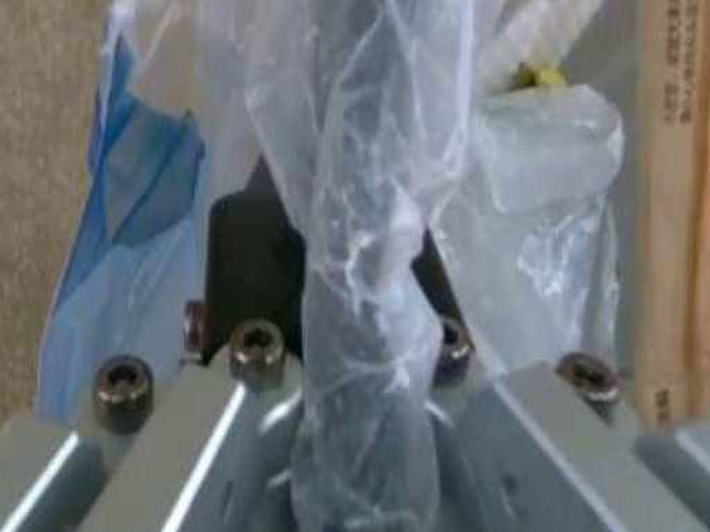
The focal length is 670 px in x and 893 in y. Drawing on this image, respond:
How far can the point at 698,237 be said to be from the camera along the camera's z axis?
0.134 metres

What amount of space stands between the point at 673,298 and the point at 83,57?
405 mm

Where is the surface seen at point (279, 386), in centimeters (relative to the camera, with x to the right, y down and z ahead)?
(-1.1, 1.3, 9.6)

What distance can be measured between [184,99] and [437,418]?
8.7 centimetres

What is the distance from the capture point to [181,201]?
6.59 inches

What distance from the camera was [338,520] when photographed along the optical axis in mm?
97

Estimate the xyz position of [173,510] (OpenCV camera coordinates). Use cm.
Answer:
(-1.9, 1.9, 7.1)

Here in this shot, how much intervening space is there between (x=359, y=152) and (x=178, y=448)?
0.131 feet

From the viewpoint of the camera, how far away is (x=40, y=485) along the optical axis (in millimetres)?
74

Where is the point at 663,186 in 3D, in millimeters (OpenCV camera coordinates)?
(55, -11, 132)

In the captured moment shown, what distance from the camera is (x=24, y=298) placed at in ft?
1.284

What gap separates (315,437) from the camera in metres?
0.096

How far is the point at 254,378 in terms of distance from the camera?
0.095m

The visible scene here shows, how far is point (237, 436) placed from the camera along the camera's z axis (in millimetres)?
86

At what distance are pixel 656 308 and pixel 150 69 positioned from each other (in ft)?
0.374

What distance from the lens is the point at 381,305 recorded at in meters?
0.096
